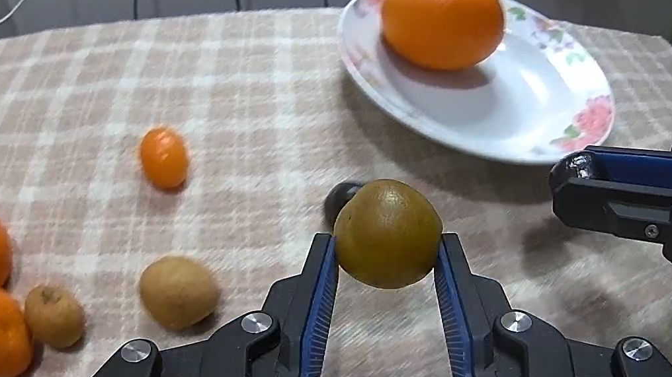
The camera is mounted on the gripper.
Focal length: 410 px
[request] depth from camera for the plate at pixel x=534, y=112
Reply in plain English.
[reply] About 0.247m.
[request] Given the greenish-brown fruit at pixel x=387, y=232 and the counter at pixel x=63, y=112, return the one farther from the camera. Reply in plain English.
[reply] The counter, it's more distant.
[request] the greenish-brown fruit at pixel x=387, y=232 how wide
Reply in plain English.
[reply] The greenish-brown fruit at pixel x=387, y=232: about 0.031m.
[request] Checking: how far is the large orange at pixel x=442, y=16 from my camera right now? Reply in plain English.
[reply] Close to 0.217m.
